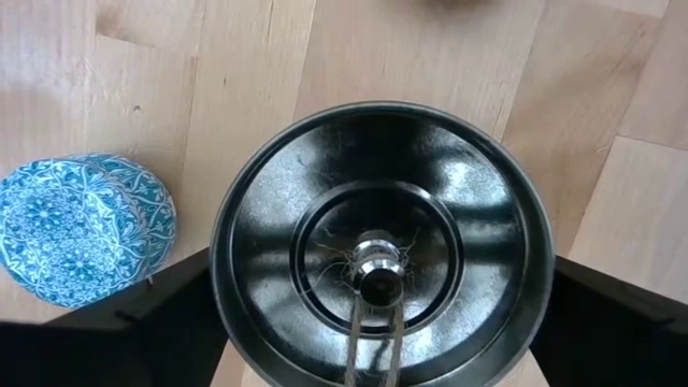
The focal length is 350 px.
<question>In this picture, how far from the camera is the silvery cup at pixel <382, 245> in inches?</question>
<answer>3.1 inches</answer>
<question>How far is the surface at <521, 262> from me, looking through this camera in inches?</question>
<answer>3.1 inches</answer>
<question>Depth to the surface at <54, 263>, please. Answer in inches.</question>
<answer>5.3 inches</answer>
